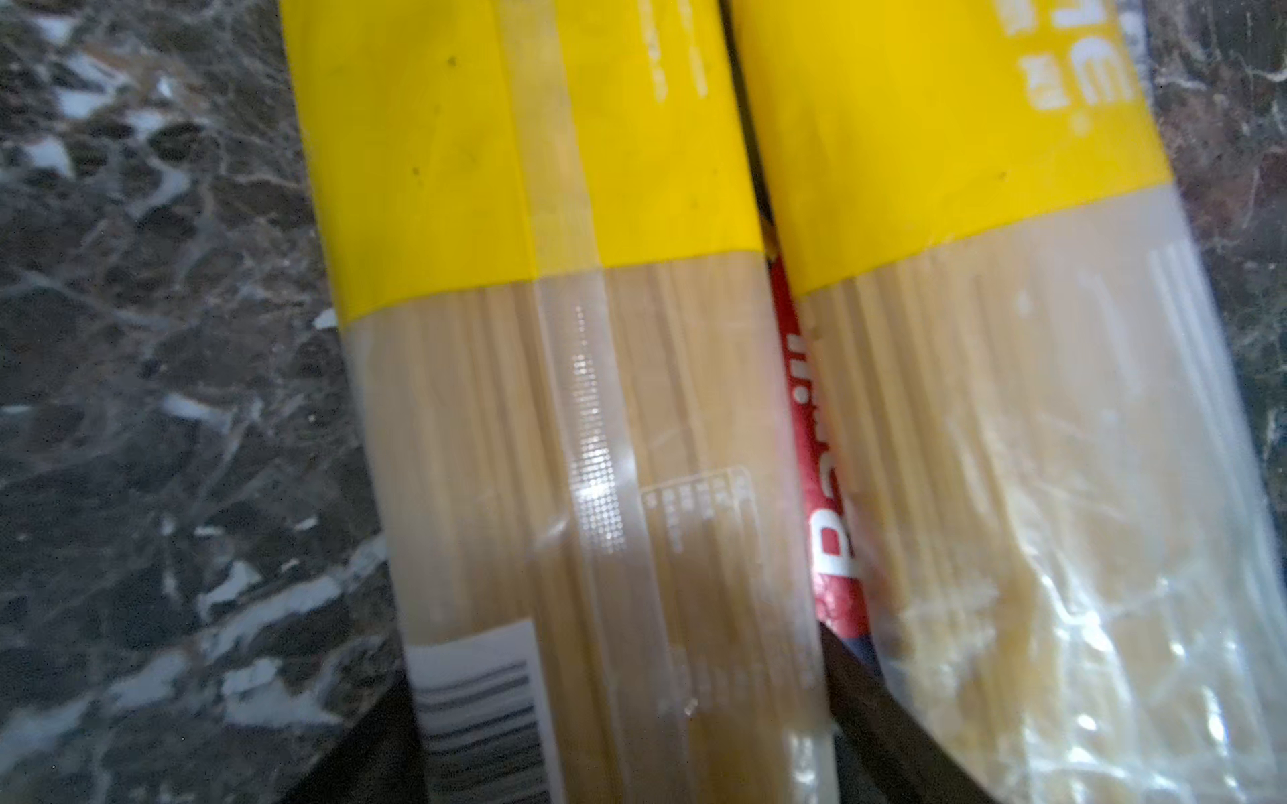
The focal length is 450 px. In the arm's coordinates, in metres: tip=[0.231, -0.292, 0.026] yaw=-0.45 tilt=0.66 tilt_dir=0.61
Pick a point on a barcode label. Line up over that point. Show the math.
Barcode label: pixel (476, 679)
Going straight down, the gripper lands at: (627, 650)
Gap right in the image ~ -0.031 m
Gap up in the image ~ 0.009 m, ignoring height (the point only appears below the landing spot because of the viewpoint)
Image right, in the arm's axes = (cos(yaw), sin(yaw)) = (cos(-0.45), sin(-0.45)) = (0.900, -0.435)
Image up, in the arm's axes = (-sin(yaw), cos(yaw)) = (0.435, 0.900)
Move = gap right * image right + gap up * image up = -0.031 * (0.900, -0.435) + 0.009 * (0.435, 0.900) = (-0.024, 0.022) m
Target = tip + move = (0.231, -0.292) + (-0.024, 0.022) = (0.207, -0.270) m
Length of the move = sqrt((-0.024)**2 + 0.022**2) = 0.033 m
Lined up before the move (within 0.02 m)? 0.033 >= 0.02, so no
